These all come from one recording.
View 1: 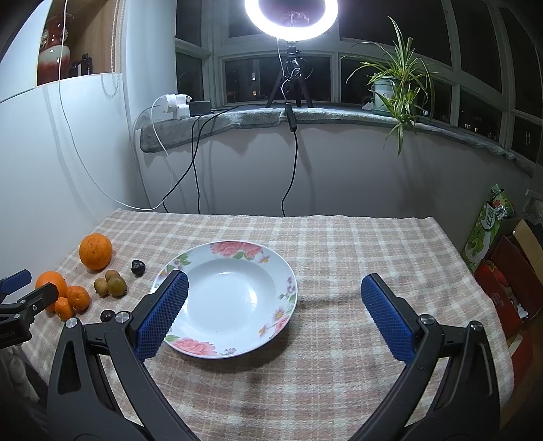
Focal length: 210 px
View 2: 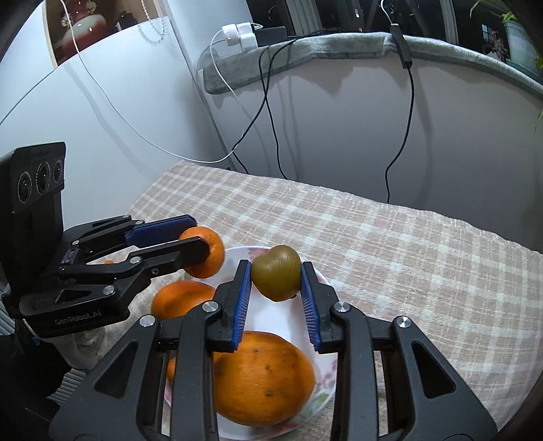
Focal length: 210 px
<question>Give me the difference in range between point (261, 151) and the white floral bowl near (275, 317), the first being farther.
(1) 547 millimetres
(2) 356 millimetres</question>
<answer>2</answer>
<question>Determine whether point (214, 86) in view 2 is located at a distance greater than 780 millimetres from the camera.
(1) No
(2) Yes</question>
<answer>1</answer>
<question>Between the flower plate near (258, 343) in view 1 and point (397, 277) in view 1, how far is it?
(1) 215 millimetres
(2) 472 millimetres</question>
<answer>1</answer>
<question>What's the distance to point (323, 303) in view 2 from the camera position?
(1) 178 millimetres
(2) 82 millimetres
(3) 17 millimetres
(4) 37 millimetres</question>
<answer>2</answer>
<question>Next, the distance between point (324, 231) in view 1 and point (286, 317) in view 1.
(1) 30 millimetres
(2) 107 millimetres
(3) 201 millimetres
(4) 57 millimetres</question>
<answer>3</answer>
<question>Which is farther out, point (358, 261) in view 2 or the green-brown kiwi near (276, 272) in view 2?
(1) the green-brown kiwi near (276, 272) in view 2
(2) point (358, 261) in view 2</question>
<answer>2</answer>
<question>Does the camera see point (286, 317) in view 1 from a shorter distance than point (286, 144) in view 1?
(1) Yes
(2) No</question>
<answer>1</answer>
